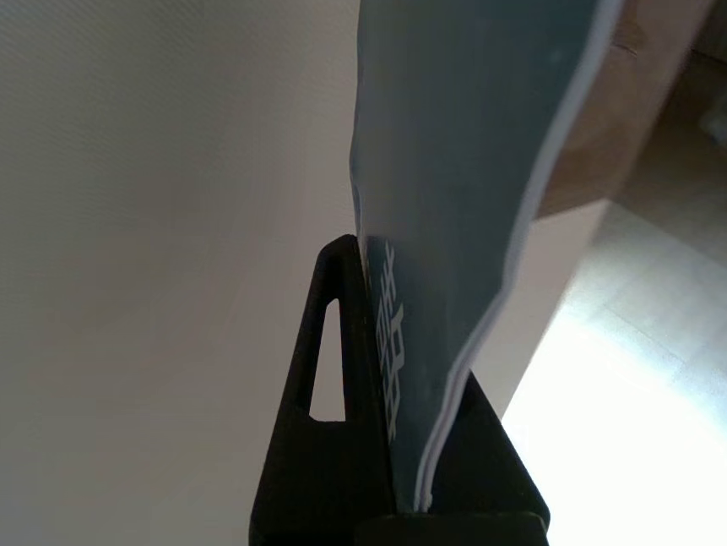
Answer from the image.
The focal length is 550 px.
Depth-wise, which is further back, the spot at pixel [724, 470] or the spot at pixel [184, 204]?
the spot at pixel [724, 470]

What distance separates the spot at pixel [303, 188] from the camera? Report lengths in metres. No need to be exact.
~0.17 m

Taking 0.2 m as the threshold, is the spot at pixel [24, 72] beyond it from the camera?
nope

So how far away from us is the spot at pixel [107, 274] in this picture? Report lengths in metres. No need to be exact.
~0.16 m

